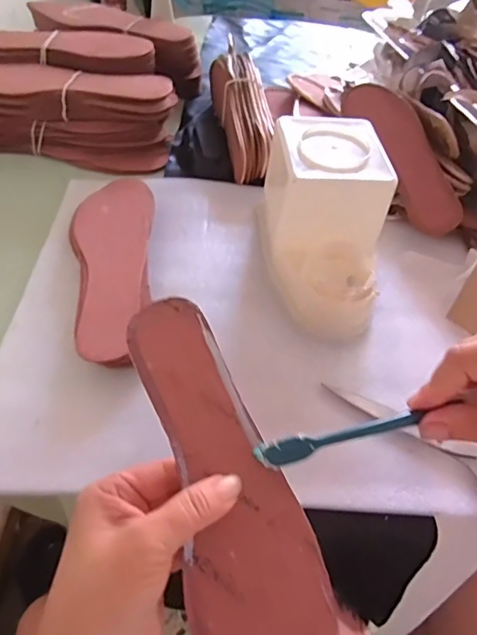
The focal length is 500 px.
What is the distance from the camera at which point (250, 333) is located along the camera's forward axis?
42.6 cm

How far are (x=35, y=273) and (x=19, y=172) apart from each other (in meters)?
0.177

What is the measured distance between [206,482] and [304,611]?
0.079 meters

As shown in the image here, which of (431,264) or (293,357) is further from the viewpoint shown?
(431,264)

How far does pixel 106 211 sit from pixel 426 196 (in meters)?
0.341

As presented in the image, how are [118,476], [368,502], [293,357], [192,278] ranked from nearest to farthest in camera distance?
[118,476]
[368,502]
[293,357]
[192,278]

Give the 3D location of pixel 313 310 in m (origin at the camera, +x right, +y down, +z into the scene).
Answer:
(0.067, -0.007, 0.447)

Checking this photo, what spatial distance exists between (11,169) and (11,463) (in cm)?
38.9

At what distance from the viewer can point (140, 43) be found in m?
0.636

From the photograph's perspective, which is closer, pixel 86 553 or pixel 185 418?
pixel 86 553

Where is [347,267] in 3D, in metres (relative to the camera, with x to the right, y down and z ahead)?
(0.100, -0.047, 0.461)

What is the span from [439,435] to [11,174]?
1.799 feet

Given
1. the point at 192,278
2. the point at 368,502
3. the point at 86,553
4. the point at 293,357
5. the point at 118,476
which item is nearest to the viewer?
the point at 86,553

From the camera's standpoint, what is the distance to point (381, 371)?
44.2 cm

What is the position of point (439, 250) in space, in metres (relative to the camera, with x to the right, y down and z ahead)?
(0.218, -0.073, 0.543)

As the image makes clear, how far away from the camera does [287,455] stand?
0.276 metres

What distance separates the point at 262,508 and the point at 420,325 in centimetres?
26.6

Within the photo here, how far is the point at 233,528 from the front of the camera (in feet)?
0.895

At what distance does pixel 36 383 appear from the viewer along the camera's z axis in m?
0.407

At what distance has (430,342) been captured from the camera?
1.506 feet

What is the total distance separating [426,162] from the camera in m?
0.545

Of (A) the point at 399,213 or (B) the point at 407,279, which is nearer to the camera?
(B) the point at 407,279

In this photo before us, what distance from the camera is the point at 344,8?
1.073 meters
